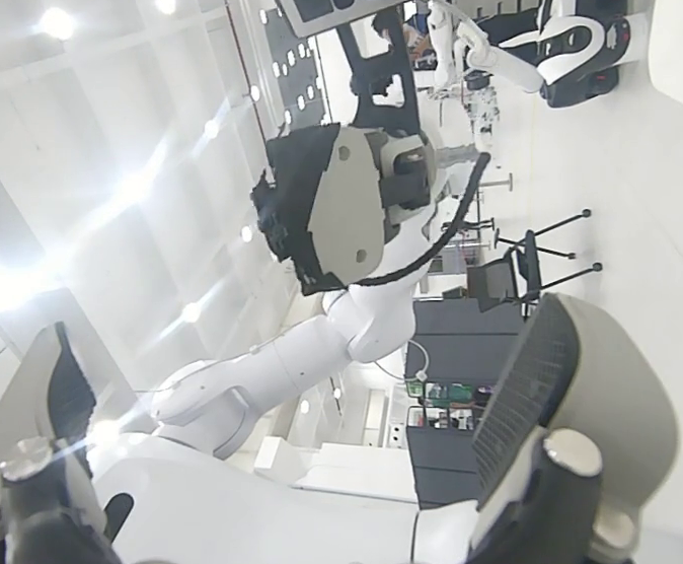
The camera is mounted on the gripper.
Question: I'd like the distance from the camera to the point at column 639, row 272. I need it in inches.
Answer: About 100.2 inches

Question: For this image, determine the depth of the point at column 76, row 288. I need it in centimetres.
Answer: About 451.1 centimetres

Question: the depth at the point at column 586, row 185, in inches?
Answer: About 134.1 inches

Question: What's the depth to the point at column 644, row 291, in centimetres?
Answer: About 248.0 centimetres

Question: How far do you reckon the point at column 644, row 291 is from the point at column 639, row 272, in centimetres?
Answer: About 11.8 centimetres

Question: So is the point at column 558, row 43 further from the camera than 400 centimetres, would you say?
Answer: No

